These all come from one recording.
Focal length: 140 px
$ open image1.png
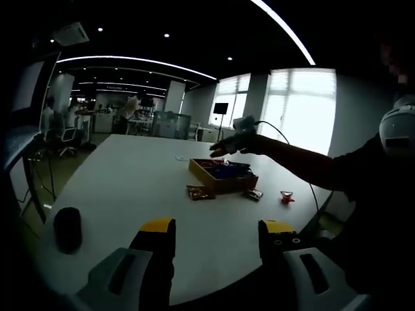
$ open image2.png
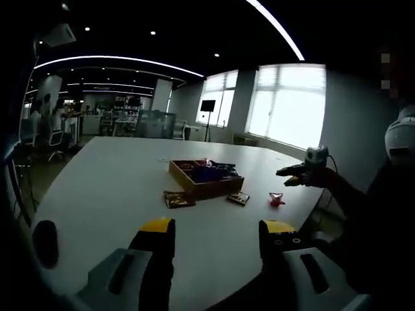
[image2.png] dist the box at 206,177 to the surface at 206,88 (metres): 4.71
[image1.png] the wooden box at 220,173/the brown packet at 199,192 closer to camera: brown packet
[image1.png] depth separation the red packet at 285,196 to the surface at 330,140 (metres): 1.25
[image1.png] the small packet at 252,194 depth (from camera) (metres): 0.43
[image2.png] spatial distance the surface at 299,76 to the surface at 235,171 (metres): 2.81
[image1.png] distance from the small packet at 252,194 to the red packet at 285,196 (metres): 0.13
